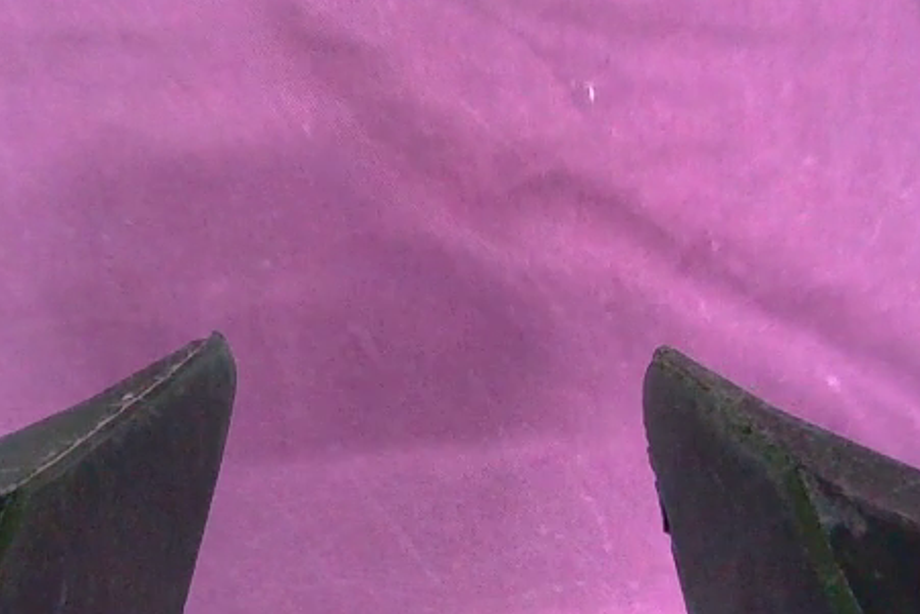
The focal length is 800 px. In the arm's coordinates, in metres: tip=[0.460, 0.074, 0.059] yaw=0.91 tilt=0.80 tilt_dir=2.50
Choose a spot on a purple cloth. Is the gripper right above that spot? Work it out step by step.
Purple cloth: at (464, 125)
Where the gripper would land: (439, 329)
Offset right in the picture ≈ 0.005 m
Offset up in the picture ≈ 0.048 m
Picture right, in the arm's axes = (cos(yaw), sin(yaw)) = (cos(0.91), sin(0.91)) = (0.614, 0.790)
Picture up, in the arm's axes = (-sin(yaw), cos(yaw)) = (-0.790, 0.614)
Move = offset right × picture right + offset up × picture up = 0.005 × (0.614, 0.790) + 0.048 × (-0.790, 0.614) = (-0.035, 0.033) m
New position = tip + move = (0.460, 0.074) + (-0.035, 0.033) = (0.425, 0.107) m
Length of the move = √((-0.035)² + 0.033²) = 0.048 m
Lined up (within 0.02 m)? 0.048 ≥ 0.02, so no
